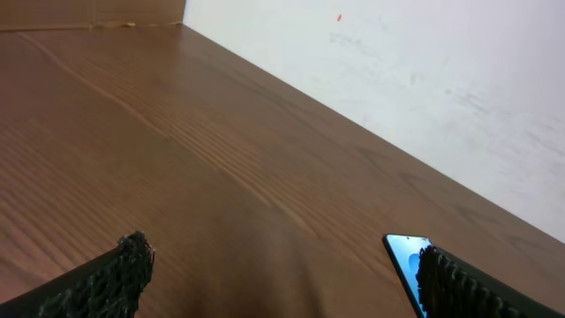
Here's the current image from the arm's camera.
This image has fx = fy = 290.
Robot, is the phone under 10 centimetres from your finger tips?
Nope
